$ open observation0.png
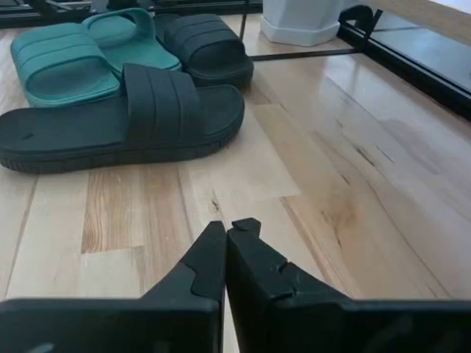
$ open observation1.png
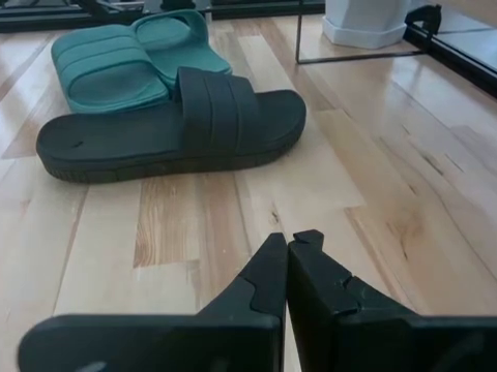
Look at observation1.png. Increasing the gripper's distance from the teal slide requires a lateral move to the right.
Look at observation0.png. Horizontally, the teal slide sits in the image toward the left.
